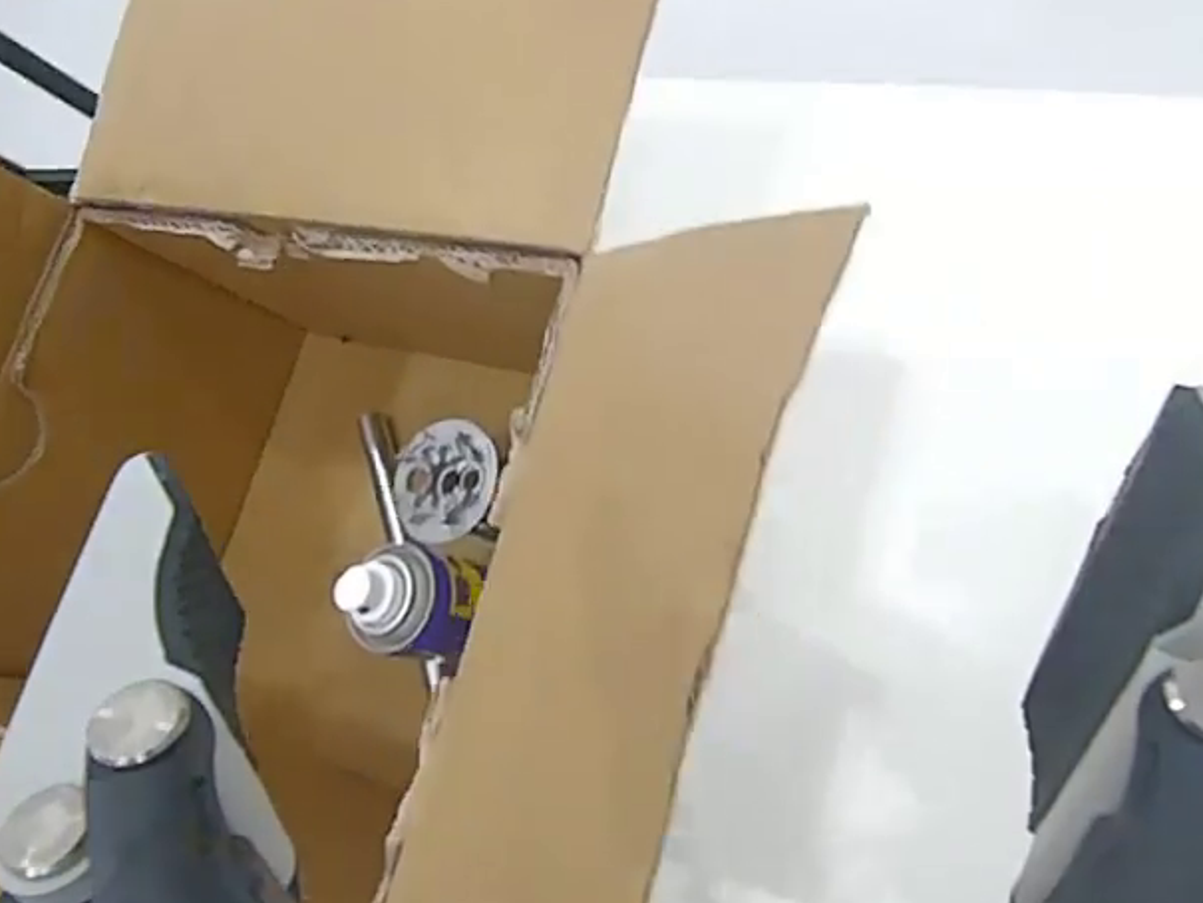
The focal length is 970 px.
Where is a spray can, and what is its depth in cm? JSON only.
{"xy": [412, 601], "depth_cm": 36.7}
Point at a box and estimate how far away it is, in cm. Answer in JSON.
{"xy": [350, 158], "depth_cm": 36.2}
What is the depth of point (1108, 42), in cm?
109.8
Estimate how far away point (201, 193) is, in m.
0.398
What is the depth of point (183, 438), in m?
0.511
